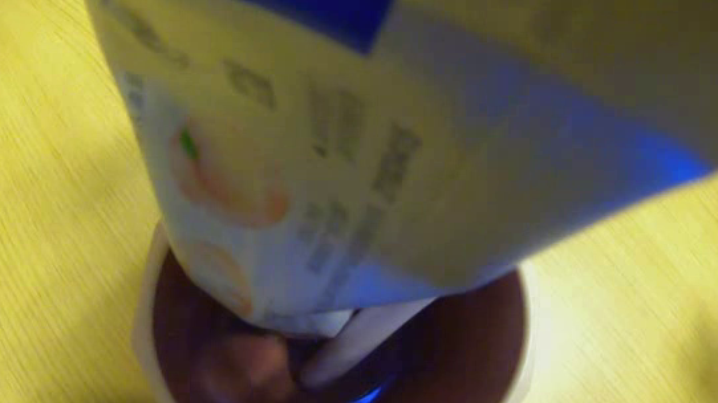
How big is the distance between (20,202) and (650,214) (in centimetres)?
37.8

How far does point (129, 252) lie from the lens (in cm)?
18.3

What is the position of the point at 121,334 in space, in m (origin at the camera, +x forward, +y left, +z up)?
(0.165, 0.109, -0.069)

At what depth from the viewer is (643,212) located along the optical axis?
8.86 inches

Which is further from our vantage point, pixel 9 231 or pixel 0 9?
pixel 0 9

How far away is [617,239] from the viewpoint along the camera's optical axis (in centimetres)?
21.6

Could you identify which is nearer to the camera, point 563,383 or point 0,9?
point 563,383

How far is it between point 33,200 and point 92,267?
0.205ft

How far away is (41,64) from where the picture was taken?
220mm

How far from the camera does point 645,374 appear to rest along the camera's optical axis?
18.9cm

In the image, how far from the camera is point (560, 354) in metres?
0.187

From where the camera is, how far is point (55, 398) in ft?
0.485

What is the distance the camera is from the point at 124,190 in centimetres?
19.5

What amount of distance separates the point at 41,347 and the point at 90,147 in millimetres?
127

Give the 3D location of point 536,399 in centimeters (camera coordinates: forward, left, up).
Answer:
(17.7, -9.3, -10.7)

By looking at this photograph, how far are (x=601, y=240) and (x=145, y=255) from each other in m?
0.244

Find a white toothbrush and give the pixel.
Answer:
[362,338]
